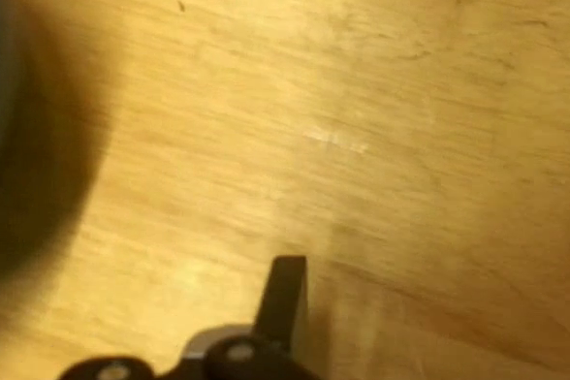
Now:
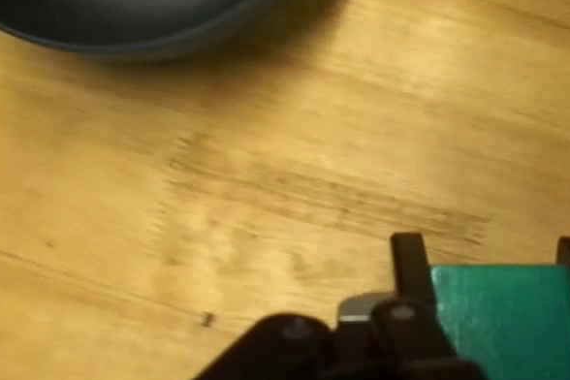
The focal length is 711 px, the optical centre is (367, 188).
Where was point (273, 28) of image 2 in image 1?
out of view
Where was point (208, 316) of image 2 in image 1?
out of view
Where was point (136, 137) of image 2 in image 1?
out of view
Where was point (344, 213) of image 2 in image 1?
out of view
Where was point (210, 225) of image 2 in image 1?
out of view
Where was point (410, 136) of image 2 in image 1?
out of view
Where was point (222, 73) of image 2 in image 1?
out of view
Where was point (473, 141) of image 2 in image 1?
out of view
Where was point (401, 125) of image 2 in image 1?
out of view
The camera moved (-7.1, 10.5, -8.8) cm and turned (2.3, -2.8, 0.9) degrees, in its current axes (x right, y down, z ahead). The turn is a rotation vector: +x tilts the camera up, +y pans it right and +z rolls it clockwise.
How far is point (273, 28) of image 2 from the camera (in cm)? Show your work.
In image 1: out of view, so can't triangulate
Depth by eye ≈ 31.2 cm
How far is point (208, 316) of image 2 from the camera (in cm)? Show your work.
In image 1: out of view, so can't triangulate
Depth by eye ≈ 29.4 cm
